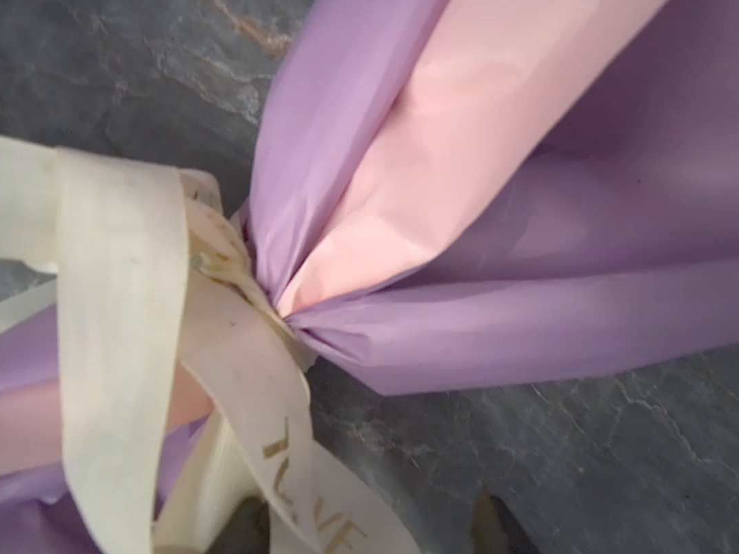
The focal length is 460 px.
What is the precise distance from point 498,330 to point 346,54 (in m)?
0.071

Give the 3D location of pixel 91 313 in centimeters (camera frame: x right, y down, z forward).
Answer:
(-5.6, 0.7, 9.4)

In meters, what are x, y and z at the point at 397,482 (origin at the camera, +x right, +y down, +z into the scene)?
(0.009, 0.063, 0.154)

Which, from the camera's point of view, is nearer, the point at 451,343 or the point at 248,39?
the point at 451,343

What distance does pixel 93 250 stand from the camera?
9.6 cm

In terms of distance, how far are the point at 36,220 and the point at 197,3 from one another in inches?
4.36

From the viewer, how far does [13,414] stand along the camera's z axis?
0.310ft

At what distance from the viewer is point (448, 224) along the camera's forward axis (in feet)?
0.316

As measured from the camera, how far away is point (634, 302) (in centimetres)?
9.5

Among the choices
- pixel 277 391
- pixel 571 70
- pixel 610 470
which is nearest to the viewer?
pixel 571 70

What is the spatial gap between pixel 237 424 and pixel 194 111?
118mm

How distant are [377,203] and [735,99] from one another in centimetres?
8.3

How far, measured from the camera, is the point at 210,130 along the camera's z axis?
0.166 metres

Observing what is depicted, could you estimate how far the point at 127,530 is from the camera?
90 mm

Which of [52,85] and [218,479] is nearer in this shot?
[218,479]

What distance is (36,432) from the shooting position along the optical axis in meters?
0.094

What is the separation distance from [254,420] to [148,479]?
22 millimetres

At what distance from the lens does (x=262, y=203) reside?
0.386 ft

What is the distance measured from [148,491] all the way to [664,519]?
0.157 metres

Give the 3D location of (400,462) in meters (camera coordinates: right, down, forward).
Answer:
(0.010, 0.057, 0.155)

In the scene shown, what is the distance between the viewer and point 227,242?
0.394ft

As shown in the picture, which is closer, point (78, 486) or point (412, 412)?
point (78, 486)

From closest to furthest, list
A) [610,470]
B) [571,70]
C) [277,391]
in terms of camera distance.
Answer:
[571,70] → [277,391] → [610,470]
